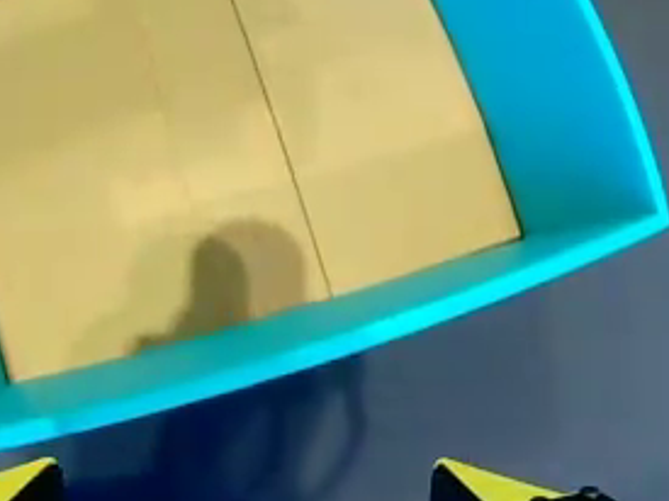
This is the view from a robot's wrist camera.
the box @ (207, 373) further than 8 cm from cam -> yes
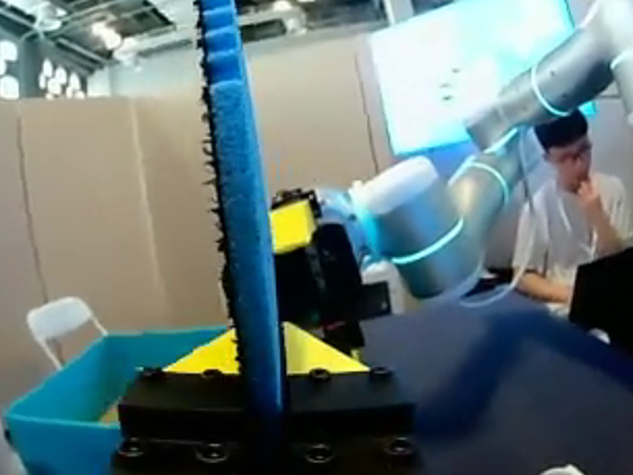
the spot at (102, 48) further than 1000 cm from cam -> no
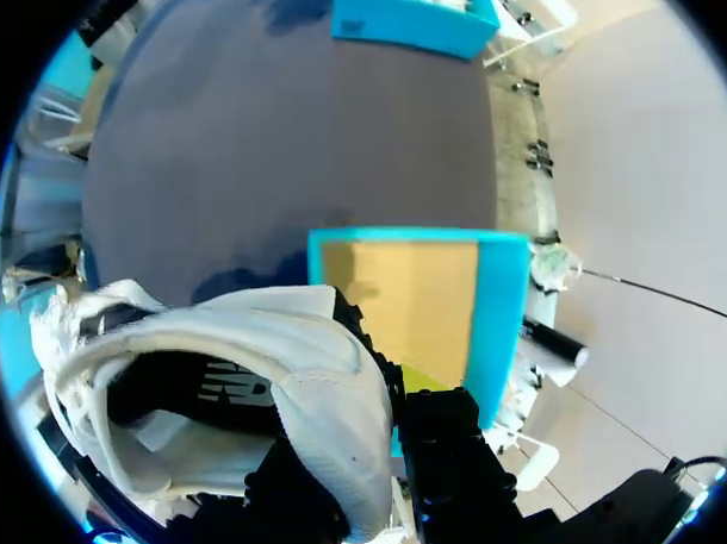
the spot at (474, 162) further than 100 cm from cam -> no
